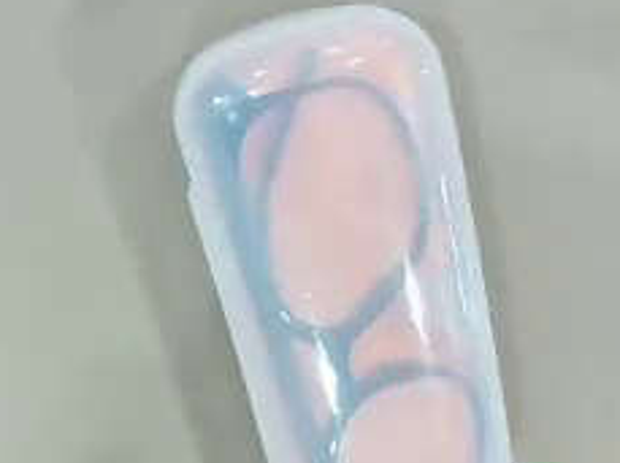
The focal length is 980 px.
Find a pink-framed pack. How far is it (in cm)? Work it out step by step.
Position in the image: (342, 310)
Edge pixels: (233, 342), (483, 292)
Size in pixels = √((483 − 233)² + (342 − 292)²) = 255 px
True size ≈ 6.6 cm
Distance from the camera = focal length × true size ÷ size in pixels = 980 × 6.6 ÷ 255 = 25.4 cm
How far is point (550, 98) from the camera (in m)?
0.24
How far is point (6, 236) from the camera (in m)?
0.23
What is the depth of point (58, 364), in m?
0.24
